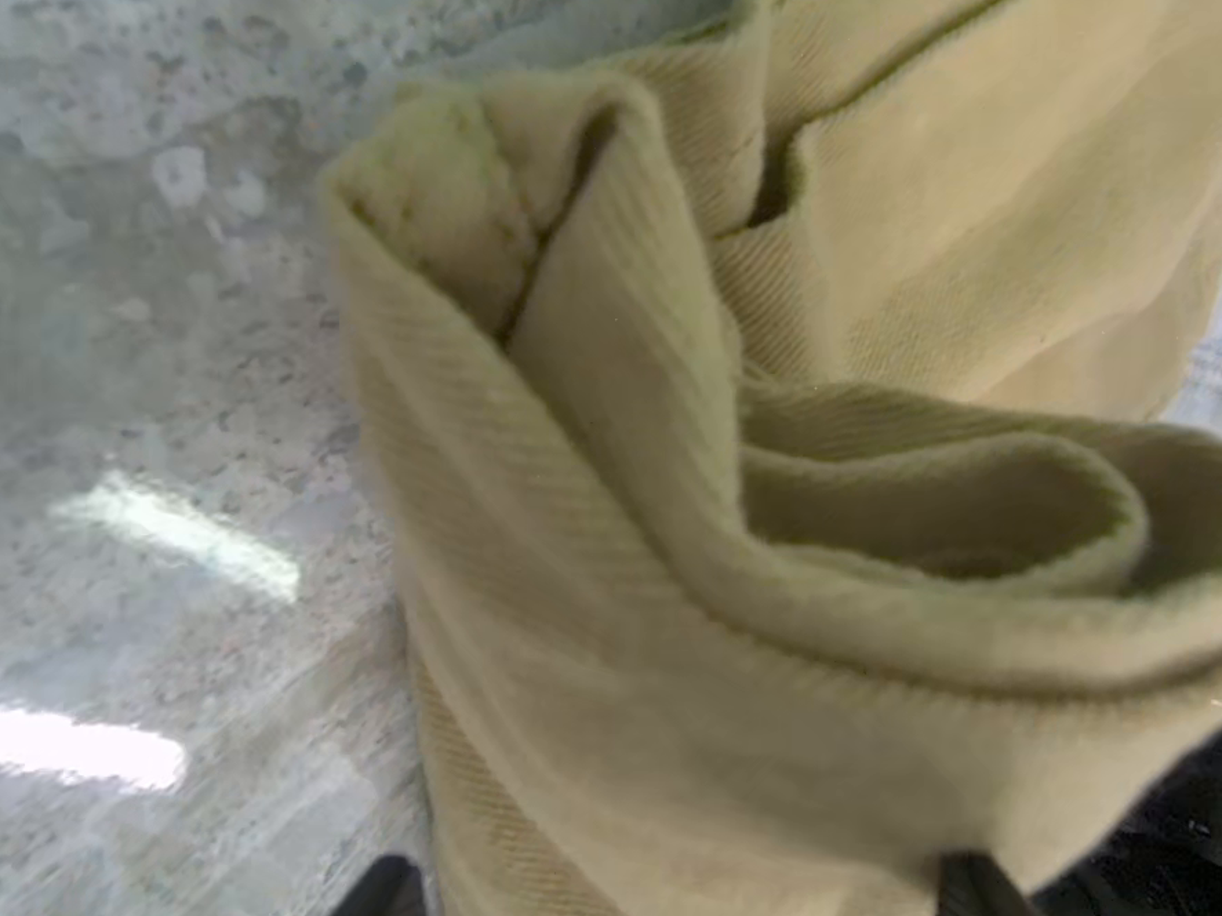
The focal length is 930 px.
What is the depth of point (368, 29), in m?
0.112
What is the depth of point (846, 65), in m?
0.162
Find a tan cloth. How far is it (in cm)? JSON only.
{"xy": [928, 148], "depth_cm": 17.7}
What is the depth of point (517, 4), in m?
0.125
